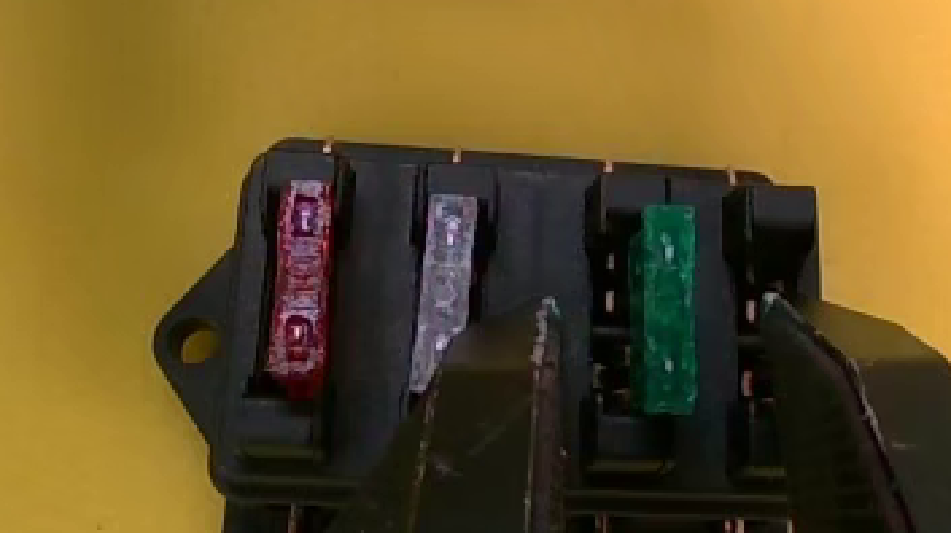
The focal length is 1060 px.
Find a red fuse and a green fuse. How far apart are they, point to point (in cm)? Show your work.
Red fuse: at (297, 332), depth ≈ 10.6 cm
Green fuse: at (664, 251), depth ≈ 11.1 cm
Gap in the image plane ≈ 3.8 cm
Depth gap = 11.1 − 10.6 = 0.5 cm
Straight-line distance = √(gap in the image plane² + depth gap²) = √(3.8² + 0.5²) = 3.8 cm
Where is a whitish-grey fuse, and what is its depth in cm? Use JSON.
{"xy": [448, 249], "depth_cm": 10.9}
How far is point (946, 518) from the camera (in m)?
0.065
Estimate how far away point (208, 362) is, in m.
0.117
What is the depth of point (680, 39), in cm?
14.1
